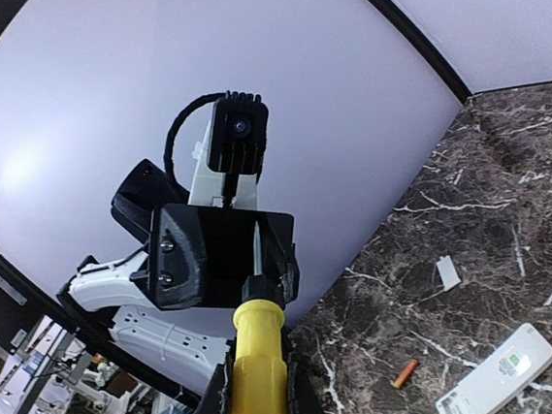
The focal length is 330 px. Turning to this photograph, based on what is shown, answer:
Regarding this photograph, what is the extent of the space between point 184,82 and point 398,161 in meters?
0.494

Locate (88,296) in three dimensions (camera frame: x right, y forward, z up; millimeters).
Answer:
(-269, 415, -129)

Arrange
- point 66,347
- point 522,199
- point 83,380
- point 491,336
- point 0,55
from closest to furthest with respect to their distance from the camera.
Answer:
point 491,336
point 522,199
point 0,55
point 66,347
point 83,380

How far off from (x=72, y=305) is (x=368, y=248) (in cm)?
55.4

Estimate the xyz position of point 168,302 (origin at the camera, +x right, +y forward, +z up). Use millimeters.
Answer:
(-65, 190, -59)

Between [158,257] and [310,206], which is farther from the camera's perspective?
[310,206]

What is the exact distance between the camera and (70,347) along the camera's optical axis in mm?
705

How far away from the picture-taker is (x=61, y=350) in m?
0.688

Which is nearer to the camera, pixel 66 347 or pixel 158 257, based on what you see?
pixel 158 257

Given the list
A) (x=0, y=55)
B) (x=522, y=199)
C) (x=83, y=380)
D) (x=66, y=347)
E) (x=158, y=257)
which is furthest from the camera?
(x=83, y=380)

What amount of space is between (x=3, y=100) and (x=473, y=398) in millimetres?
940

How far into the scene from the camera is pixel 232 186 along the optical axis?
235mm

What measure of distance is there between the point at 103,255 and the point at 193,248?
0.549 meters

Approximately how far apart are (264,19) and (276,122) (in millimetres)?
225

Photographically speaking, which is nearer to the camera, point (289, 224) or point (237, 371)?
point (237, 371)

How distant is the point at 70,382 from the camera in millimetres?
700

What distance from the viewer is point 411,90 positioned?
711 mm

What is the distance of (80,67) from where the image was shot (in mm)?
555

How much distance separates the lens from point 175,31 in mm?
586

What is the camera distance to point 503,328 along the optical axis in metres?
0.305

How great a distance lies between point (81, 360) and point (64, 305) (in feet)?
1.367

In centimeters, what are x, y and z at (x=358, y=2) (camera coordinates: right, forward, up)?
(19.6, 65.6, 47.3)

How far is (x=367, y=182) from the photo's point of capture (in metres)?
0.716
